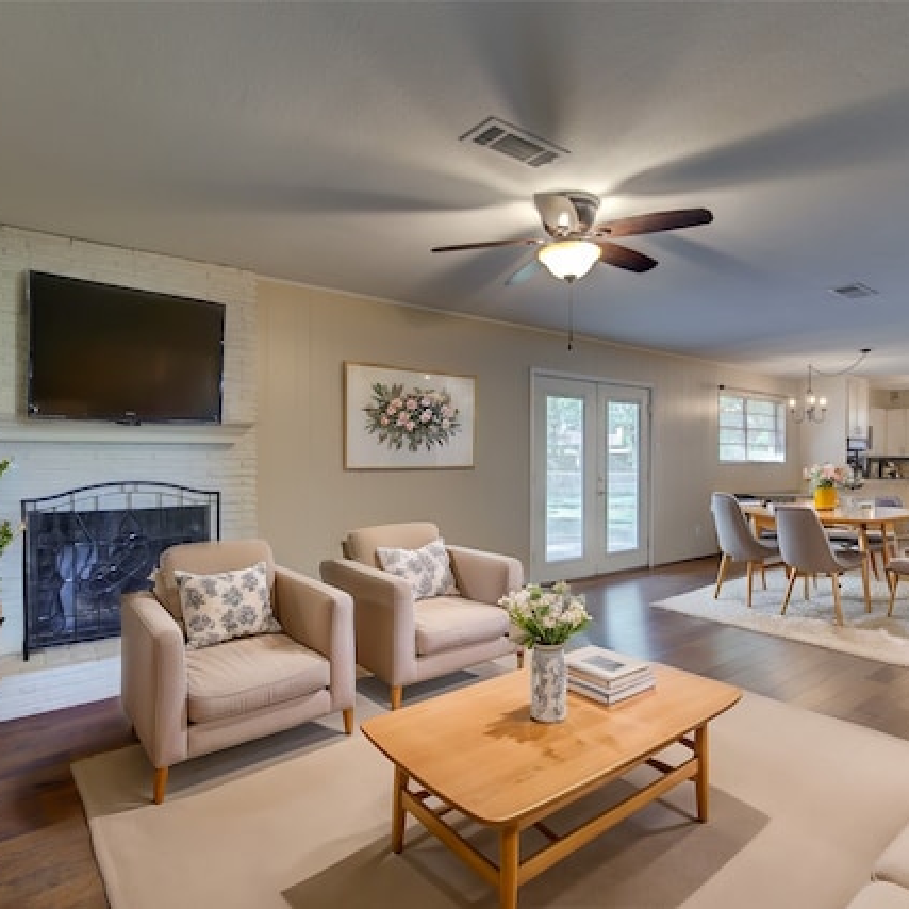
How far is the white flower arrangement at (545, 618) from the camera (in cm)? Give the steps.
Opposite edges: (498, 605), (586, 605)
Physical size ≈ 30.4 cm
Size in the image = 586 − 498 = 88 px
Focal length ≈ 610 px
Depth = focal length × physical size ÷ size in the image = 610 × 30.4 ÷ 88 = 210.7 cm
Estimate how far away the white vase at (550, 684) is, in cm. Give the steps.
Opposite edges: (547, 645), (549, 723)
Physical size ≈ 26.7 cm
Size in the image = √((549 − 547)² + (723 − 645)²) = 78 px
Depth = focal length × physical size ÷ size in the image = 610 × 26.7 ÷ 78 = 208.8 cm
